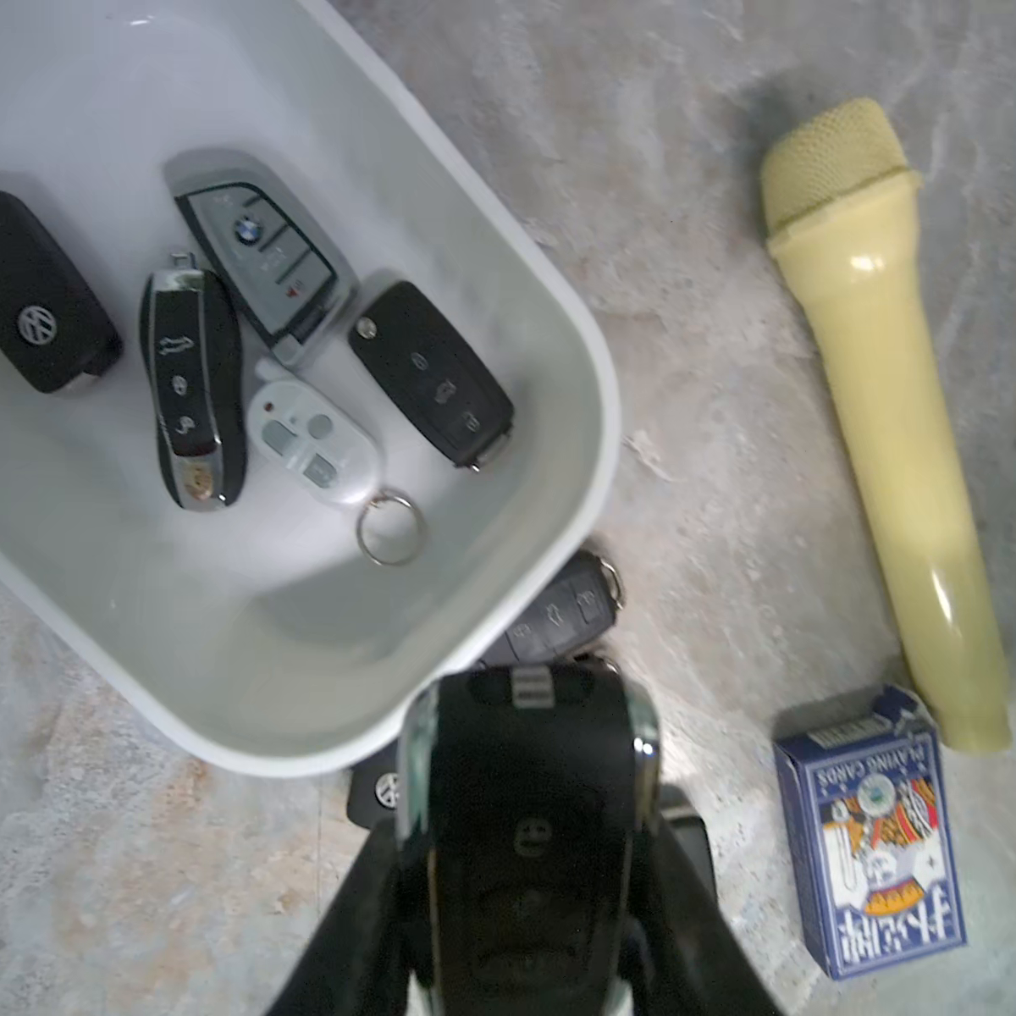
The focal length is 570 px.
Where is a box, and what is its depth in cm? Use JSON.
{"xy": [861, 770], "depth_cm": 22.7}
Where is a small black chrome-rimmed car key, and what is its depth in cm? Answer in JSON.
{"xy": [190, 319], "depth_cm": 19.4}
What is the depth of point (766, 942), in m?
0.247
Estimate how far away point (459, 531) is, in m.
0.220
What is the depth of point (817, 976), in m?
0.250
